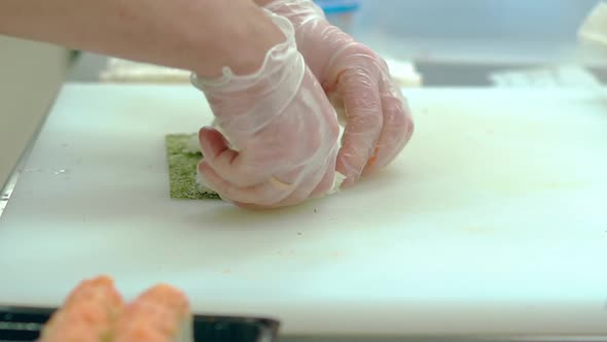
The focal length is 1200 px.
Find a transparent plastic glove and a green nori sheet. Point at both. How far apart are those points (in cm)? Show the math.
Transparent plastic glove: at (269, 132), depth ≈ 86.6 cm
Green nori sheet: at (184, 169), depth ≈ 99.6 cm
Difference across the image ≈ 7.9 cm
Depth difference = 99.6 - 86.6 = 13.0 cm
Total distance = √(difference across the image² + depth difference²) = √(7.9² + 13.0²) = 15.2 cm
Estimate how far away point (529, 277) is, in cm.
84.4
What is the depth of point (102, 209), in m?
0.926
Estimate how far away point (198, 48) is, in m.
0.833
